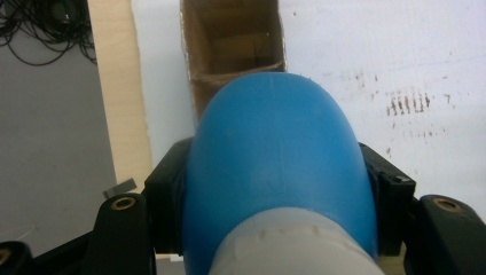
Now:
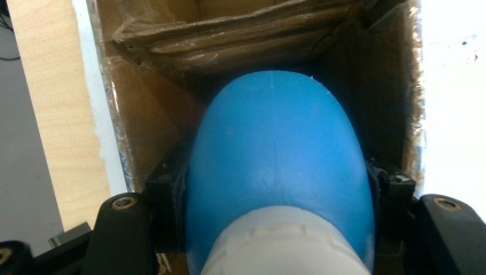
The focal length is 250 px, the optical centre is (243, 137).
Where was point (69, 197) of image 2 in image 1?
[123, 162]
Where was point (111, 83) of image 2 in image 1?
[193, 92]
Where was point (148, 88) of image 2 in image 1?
[200, 95]
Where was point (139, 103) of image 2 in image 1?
[199, 100]
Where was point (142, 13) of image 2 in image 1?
[200, 67]
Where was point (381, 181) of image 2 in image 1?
on the gripper
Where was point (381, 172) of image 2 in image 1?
on the gripper
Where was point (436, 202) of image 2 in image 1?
on the gripper
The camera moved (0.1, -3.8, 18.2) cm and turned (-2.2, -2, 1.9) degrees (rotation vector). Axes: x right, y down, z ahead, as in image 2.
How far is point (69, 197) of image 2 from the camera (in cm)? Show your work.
Match in image 1: (123, 162)
Lens distortion: small
Corrected for the turn = (123, 162) rotated by (2.2, 2, -1.9) degrees = (135, 156)
Shift in x = 135 - 69 = 66 px
Pixels from centre = 135 - 243 = -108 px
Depth = (focal length · move right - pixels from centre · move ahead) / shift = (250 · 0.1 - (-108) · 18.2) / 66 = (25 - (-1965.6)) / 66 = 1990.6 / 66 = 30.2 cm
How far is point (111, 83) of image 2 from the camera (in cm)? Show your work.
Match in image 1: (193, 92)
Lens distortion: small
Corrected for the turn = (193, 92) rotated by (2.2, 2, -1.9) degrees = (200, 84)
Shift in x = 200 - 111 = 89 px
Pixels from centre = 200 - 243 = -43 px
Depth = (focal length · move right - pixels from centre · move ahead) / shift = (250 · 0.1 - (-43) · 18.2) / 89 = (25 - (-782.6)) / 89 = 807.6 / 89 = 9.1 cm
